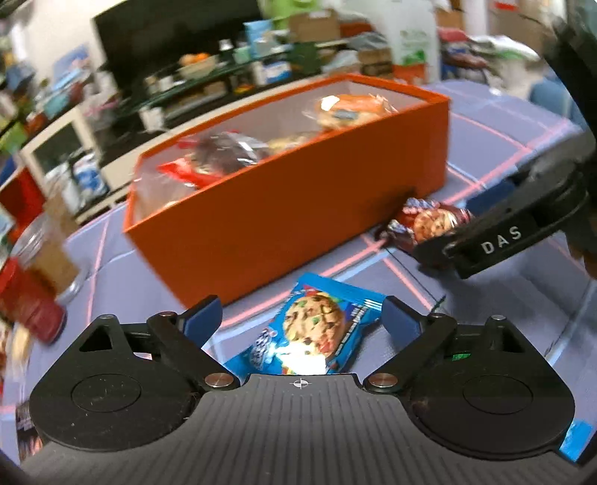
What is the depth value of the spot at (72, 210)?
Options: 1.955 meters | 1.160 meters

1.160 meters

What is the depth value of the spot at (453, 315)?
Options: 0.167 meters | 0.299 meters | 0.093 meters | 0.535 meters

0.167 meters

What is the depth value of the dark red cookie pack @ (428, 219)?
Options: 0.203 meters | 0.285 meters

0.203 meters

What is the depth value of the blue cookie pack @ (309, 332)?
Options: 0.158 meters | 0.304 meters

0.158 meters

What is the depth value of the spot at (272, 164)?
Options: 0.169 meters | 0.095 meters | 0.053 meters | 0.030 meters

0.169 meters

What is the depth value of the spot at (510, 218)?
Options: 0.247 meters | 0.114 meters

0.114 meters

